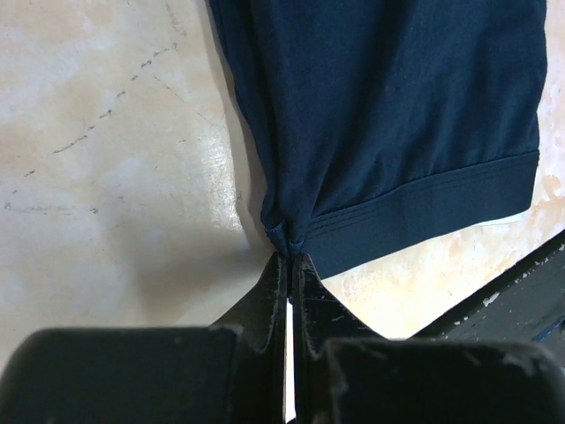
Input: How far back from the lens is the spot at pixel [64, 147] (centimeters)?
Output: ~10.9 cm
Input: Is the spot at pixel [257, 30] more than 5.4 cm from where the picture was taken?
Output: yes
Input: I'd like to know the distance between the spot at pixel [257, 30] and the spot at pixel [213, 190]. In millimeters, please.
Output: ~56 mm
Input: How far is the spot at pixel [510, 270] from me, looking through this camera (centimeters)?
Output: ~25.9 cm
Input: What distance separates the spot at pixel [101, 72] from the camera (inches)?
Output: ~4.4 in
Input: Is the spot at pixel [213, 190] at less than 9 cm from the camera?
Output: no
